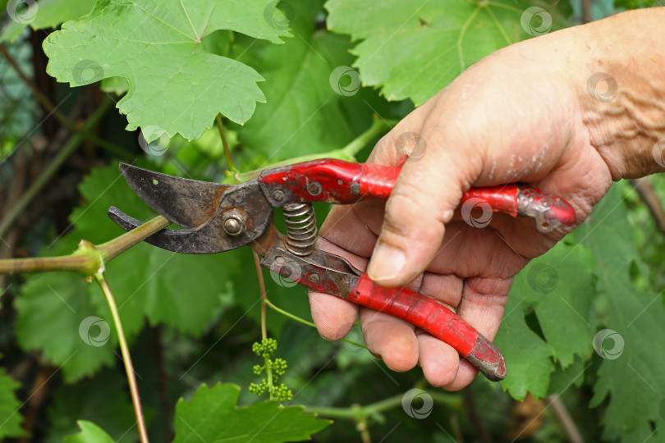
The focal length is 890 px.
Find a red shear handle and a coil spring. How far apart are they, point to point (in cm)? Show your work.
Red shear handle: at (382, 185), depth ≈ 37.1 cm
Coil spring: at (300, 228), depth ≈ 39.4 cm
Difference across the image ≈ 3.9 cm
Depth difference = 39.4 − 37.1 = 2.3 cm
Straight-line distance = √(difference across the image² + depth difference²) = √(3.9² + 2.3²) = 4.5 cm
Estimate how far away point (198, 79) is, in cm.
39.9
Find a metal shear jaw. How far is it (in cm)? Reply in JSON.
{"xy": [200, 212], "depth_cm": 39.2}
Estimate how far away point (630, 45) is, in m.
0.403
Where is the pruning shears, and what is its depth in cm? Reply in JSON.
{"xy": [299, 251], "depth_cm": 40.2}
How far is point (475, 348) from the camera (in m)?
0.408
